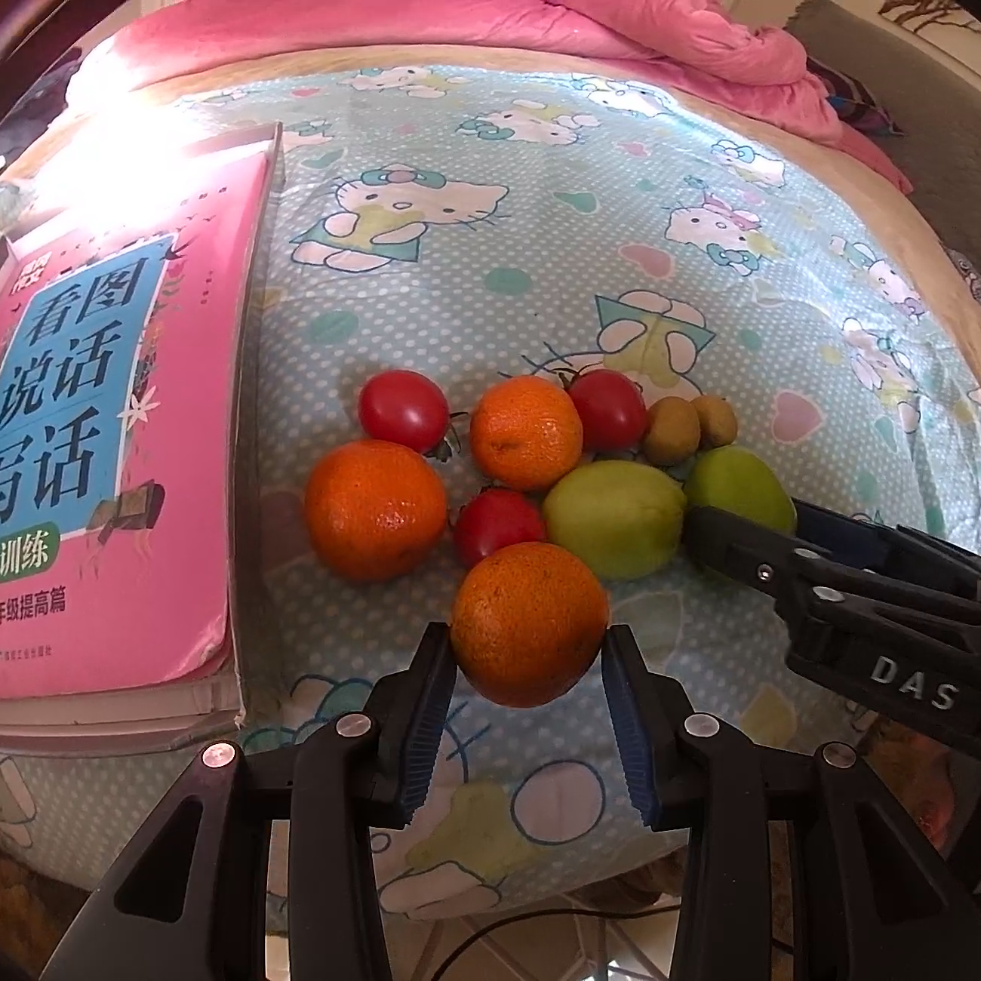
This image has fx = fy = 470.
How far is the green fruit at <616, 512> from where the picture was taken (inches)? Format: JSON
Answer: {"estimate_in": 5.6}
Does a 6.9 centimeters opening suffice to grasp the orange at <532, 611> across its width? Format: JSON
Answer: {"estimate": true}
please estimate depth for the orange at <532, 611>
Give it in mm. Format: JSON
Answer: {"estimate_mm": 104}
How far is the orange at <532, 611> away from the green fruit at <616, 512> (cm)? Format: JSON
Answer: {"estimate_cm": 5.2}
